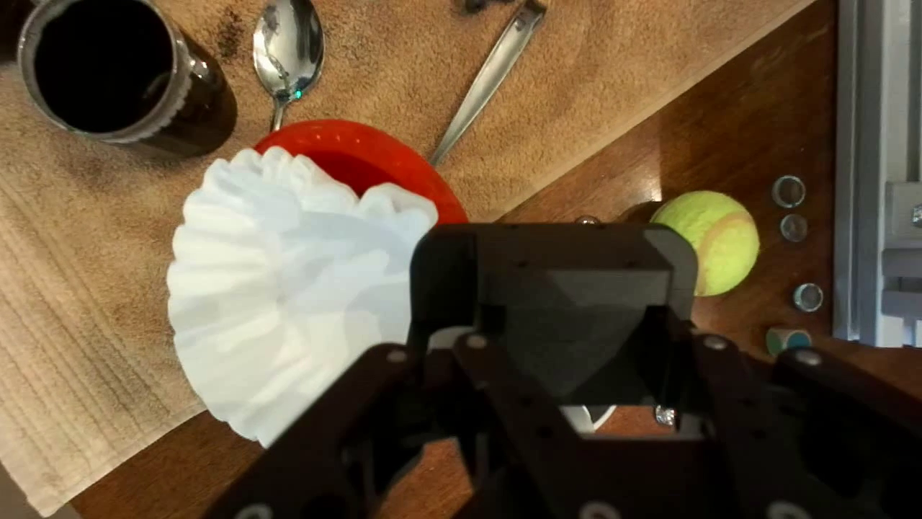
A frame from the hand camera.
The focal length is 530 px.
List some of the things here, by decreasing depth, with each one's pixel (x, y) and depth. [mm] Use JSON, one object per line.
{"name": "metal utensil handle", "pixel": [519, 31], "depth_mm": 335}
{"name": "brown towel", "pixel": [91, 375], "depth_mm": 331}
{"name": "metal utensil handle", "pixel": [277, 117], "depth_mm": 329}
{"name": "gray metal frame", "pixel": [877, 295], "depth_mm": 321}
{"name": "silver spoon", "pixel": [288, 38], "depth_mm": 316}
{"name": "glass of dark liquid", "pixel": [116, 72], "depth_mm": 294}
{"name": "yellow tennis ball", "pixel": [723, 235], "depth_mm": 292}
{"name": "red plate", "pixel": [359, 156], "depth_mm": 238}

